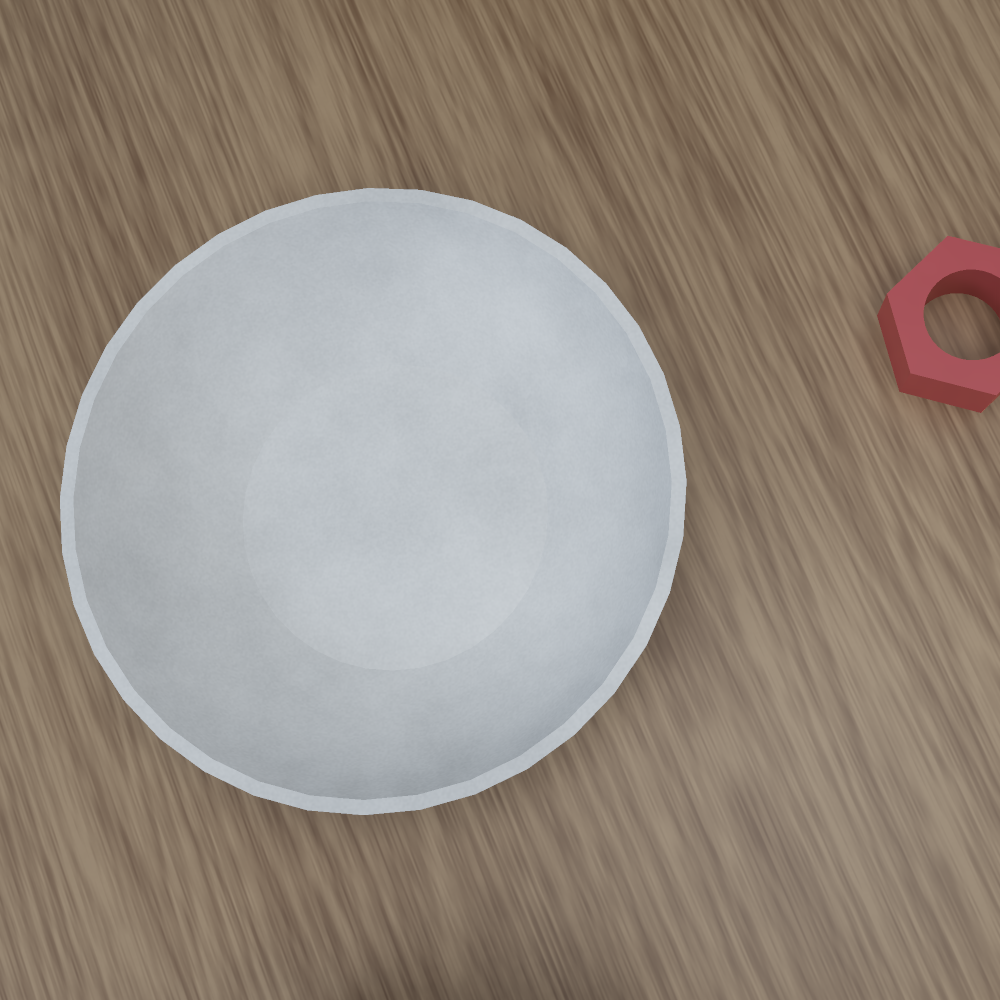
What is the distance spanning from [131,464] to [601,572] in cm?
10.7

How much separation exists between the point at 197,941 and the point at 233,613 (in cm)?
7.4

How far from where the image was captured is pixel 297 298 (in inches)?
13.63

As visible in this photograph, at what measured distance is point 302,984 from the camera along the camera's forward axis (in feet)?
1.108

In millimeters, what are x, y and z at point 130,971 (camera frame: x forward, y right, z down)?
(342, -83, 106)

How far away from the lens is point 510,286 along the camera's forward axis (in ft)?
1.104

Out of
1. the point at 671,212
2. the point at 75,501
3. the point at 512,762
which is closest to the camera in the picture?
the point at 512,762

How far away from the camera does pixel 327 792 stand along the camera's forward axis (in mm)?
310

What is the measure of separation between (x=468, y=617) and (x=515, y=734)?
37 mm

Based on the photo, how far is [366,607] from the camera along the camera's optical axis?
1.136 feet

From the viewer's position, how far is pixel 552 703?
0.317m

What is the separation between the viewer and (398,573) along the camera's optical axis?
0.347 meters

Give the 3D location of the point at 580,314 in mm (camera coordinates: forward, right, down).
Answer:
(328, 17, -40)

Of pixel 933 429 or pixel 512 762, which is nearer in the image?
pixel 512 762

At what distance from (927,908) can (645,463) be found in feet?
0.370

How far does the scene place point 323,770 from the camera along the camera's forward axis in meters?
0.319

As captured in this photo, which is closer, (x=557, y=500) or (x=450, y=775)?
(x=450, y=775)

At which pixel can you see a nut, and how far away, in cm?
[913, 341], 33.0 cm
